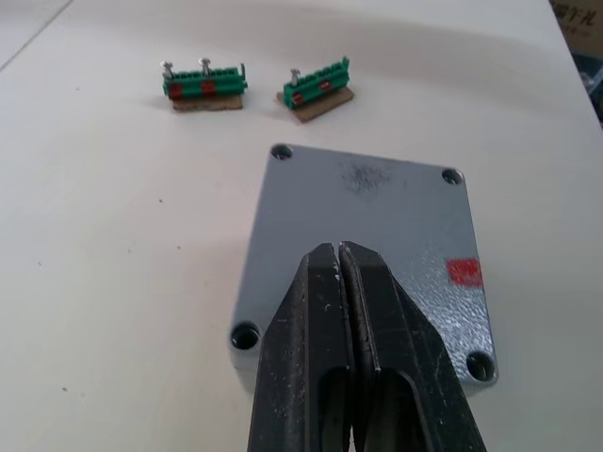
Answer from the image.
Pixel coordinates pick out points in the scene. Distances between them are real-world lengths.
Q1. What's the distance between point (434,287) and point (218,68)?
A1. roughly 20.5cm

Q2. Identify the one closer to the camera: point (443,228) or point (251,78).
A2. point (443,228)

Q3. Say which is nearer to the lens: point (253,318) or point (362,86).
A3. point (253,318)

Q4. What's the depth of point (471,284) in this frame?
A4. roughly 11.1cm

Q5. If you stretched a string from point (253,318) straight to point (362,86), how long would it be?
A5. roughly 19.7cm

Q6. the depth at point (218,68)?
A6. roughly 24.3cm

